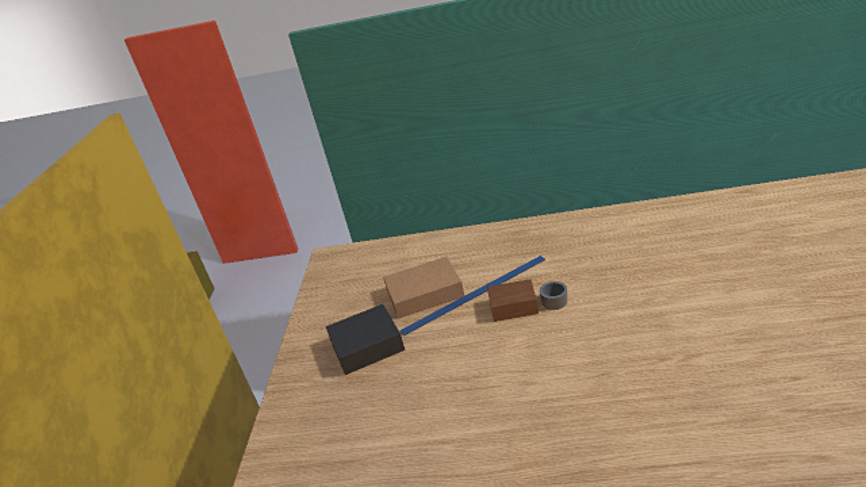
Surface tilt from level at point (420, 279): 0°
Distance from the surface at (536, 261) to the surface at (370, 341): 33 centimetres
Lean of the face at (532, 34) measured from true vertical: 0°
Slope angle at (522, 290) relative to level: 0°
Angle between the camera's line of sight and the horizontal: 32°
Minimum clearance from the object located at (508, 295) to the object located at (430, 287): 5 centimetres
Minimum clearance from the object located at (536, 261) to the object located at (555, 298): 8 centimetres
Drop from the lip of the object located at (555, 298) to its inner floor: 2 centimetres
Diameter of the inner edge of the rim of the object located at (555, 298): 3 centimetres
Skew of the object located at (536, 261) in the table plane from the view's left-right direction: 31°
